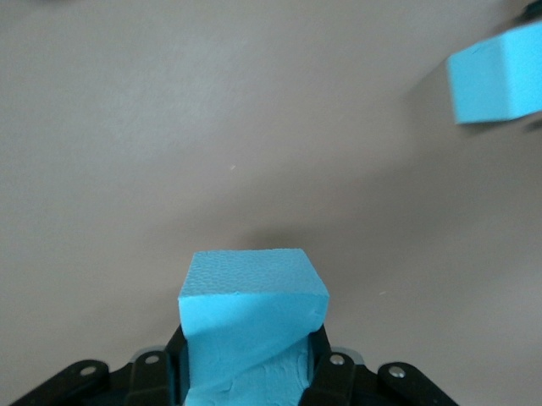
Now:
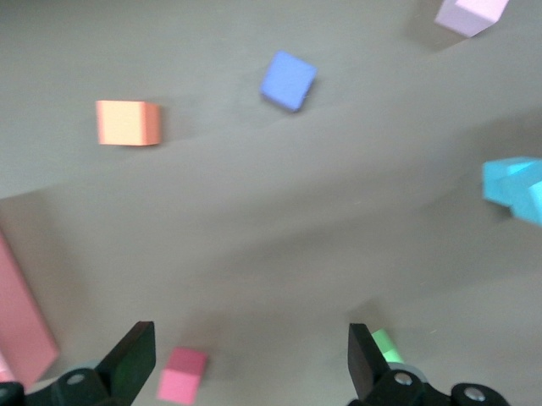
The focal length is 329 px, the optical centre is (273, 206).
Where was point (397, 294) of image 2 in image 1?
[344, 324]
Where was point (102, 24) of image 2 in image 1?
out of view
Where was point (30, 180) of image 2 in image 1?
out of view
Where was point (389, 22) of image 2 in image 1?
out of view
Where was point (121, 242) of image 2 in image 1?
out of view
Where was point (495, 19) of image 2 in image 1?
out of view
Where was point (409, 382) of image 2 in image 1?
on the gripper
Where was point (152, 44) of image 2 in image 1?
out of view
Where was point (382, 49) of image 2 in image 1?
out of view
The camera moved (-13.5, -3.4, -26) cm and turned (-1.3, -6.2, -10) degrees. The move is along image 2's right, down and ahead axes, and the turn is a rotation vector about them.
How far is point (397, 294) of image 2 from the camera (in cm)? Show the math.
Match in image 1: (344, 324)
Lens distortion: small
Corrected for the turn = (344, 324) rotated by (1.3, 6.2, 10) degrees = (360, 332)
Parallax in y = 332 - 294 = 38 px
Pixels from centre = 332 - 206 = 126 px
Depth = (focal length * move down - pixels from centre * move ahead) / parallax = (329 * (-3.4) - 126 * (-26)) / 38 = (-1118.6 - (-3276)) / 38 = 2157.4 / 38 = 56.8 cm
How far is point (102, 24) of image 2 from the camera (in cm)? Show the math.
Match in image 1: out of view, so can't triangulate
Estimated depth ≈ 48.0 cm
